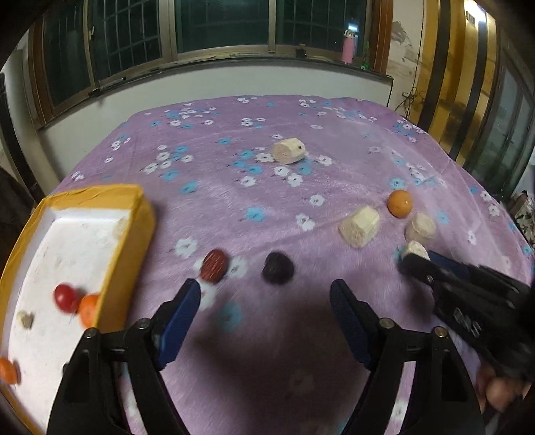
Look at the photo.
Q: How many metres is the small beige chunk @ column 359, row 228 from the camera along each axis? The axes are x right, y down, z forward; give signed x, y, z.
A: (0.077, 0.002, 0.156)
